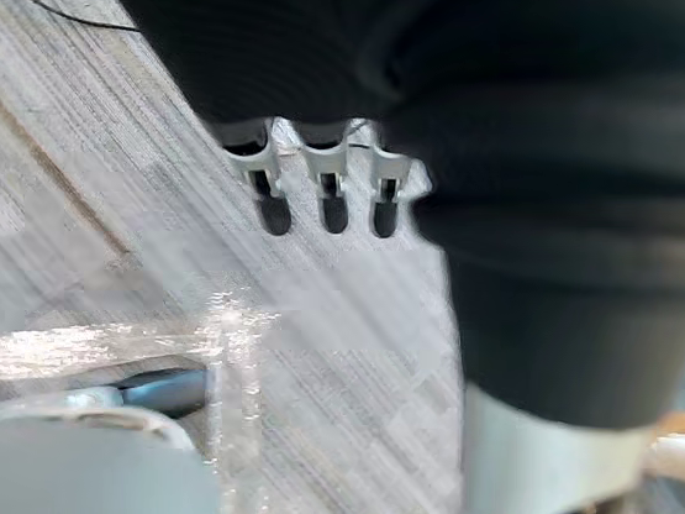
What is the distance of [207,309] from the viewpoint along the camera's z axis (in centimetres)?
52.6

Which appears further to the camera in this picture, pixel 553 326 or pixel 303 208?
pixel 303 208

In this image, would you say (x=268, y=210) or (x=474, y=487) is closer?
(x=474, y=487)

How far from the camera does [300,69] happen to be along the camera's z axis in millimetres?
67

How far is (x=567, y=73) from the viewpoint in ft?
0.138

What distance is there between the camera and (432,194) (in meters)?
0.075

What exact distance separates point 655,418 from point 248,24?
0.102m

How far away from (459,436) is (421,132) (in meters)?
0.676

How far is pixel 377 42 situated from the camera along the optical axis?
6.1cm

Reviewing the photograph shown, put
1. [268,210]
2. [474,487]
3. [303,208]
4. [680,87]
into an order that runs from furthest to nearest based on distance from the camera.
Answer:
[303,208]
[268,210]
[474,487]
[680,87]

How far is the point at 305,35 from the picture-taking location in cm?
6.2

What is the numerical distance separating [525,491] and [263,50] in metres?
0.102

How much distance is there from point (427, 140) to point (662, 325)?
0.162 ft

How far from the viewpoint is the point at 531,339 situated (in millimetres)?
67

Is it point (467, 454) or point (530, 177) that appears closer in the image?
point (530, 177)

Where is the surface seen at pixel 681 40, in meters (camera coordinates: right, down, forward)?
(0.045, -0.029, 0.048)

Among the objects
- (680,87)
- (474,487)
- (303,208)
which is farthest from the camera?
(303,208)

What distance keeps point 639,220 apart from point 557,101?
0.079 ft

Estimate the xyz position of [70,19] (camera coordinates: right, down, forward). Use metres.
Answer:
(-0.361, -0.316, 0.506)

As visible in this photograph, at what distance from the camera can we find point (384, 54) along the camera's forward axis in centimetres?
6.2

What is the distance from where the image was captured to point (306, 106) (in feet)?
0.247

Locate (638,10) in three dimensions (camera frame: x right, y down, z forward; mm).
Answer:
(33, -27, 40)
